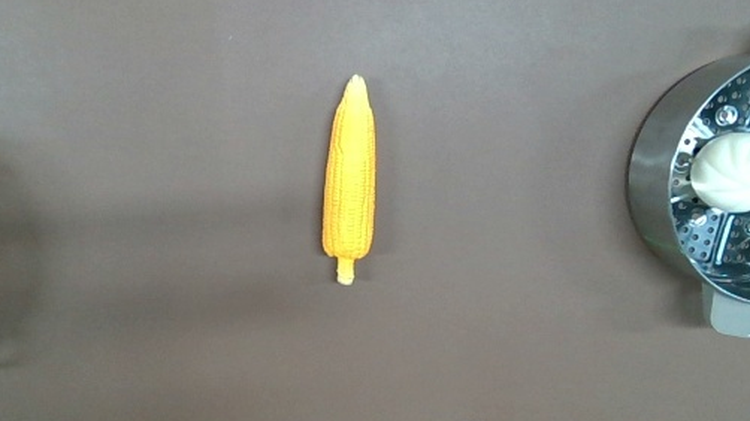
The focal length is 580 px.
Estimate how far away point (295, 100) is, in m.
0.577
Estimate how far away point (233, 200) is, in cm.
60.0
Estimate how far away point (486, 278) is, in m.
0.609
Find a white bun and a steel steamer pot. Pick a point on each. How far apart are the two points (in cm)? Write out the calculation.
White bun: pixel (738, 169), depth ≈ 54.1 cm
Steel steamer pot: pixel (661, 182), depth ≈ 52.7 cm
Offset in the image plane ≈ 8.3 cm
Depth offset = 54.1 − 52.7 = 1.4 cm
Straight-line distance = √(offset in the image plane² + depth offset²) = √(8.3² + 1.4²) = 8.4 cm
